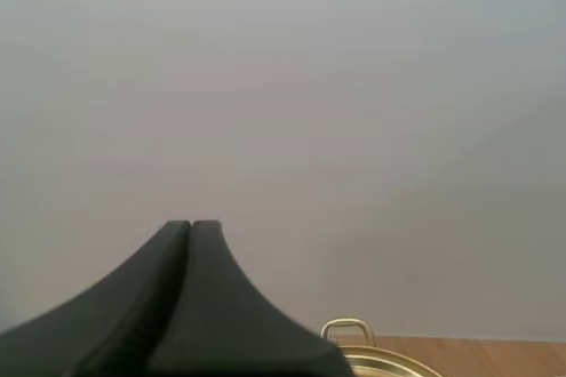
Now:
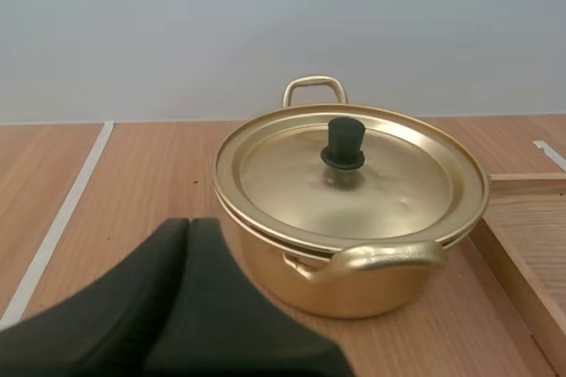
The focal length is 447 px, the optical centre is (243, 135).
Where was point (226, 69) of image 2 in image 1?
[270, 288]
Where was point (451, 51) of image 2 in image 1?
[467, 282]
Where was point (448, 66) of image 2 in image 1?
[466, 295]
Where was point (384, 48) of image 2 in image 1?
[407, 277]
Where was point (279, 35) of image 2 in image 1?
[316, 264]
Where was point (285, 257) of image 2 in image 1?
out of view
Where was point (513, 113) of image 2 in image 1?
[534, 339]
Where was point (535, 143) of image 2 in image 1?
out of view
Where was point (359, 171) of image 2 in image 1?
out of view
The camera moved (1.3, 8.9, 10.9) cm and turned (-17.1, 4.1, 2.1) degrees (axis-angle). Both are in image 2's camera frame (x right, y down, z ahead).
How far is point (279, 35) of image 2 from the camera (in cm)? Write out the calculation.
Match in image 1: (316, 264)
Lens distortion: small
Corrected for the turn = (316, 264) rotated by (17.1, -4.1, -2.1) degrees = (283, 125)
Disparity in y = 125 − 35 = 90 px
Pixels from centre = 125 − 135 = -10 px
Depth = (focal length × move down − pixels from centre × move ahead) ÷ disparity = (447 × 8.9 − (-10) × 10.9) ÷ 90 = (3978.3 − (-109)) ÷ 90 = 4087.3 ÷ 90 = 45.4 cm
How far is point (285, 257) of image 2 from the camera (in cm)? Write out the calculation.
Match in image 1: out of view, so can't triangulate
Estimated depth ≈ 24.1 cm
